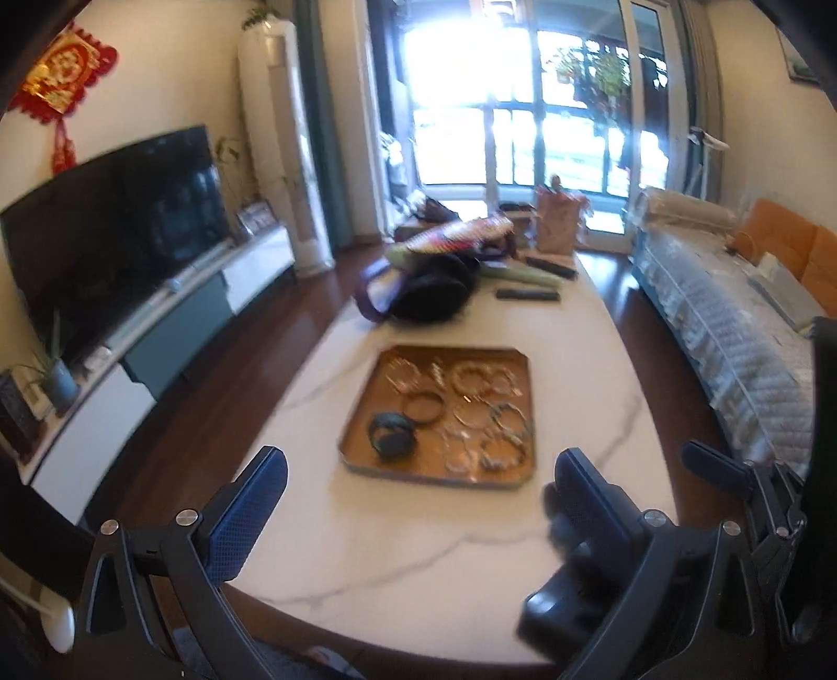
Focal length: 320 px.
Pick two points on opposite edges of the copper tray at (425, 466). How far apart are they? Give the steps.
Actual size ≈ 25.8 cm
Opposite edges: (352, 413), (533, 419)
Size in pixels = √((533 − 352)² + (419 − 413)²) = 181 px
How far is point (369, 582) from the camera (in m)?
0.271
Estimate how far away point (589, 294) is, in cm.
68.5
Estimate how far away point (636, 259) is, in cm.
141.2
